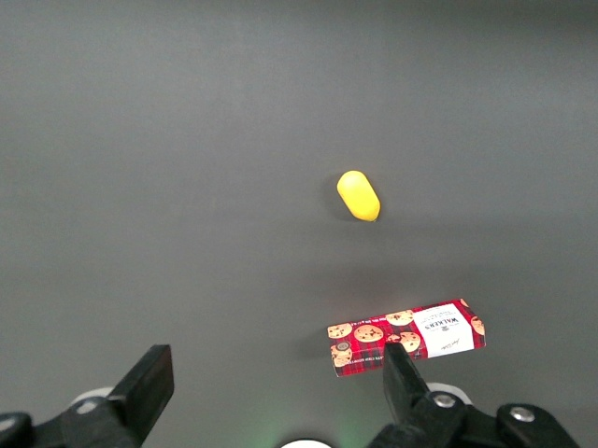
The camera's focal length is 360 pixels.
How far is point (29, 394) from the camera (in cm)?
66.2
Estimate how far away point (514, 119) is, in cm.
55.3
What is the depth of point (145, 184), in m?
0.570
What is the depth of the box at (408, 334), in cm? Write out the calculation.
Physical size ≈ 25.9 cm
Edge pixels: (331, 351), (480, 320)
Size in the image = √((480 − 331)² + (351 − 320)²) = 152 px
Depth = focal length × physical size ÷ size in the image = 360 × 25.9 ÷ 152 = 61.3 cm
